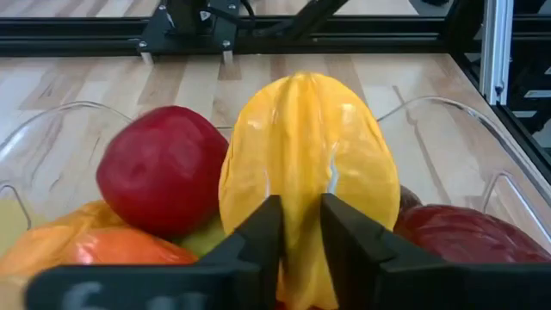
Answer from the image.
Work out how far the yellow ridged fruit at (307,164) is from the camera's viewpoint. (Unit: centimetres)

The depth is 9.8 centimetres.

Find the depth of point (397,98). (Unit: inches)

About 12.6 inches.

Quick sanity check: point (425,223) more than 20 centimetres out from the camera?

Nope

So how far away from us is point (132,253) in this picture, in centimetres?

Point (132,253) sits about 10.7 centimetres away.

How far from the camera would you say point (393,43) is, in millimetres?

Point (393,43) sits about 372 millimetres away.

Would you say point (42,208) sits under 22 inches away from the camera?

Yep

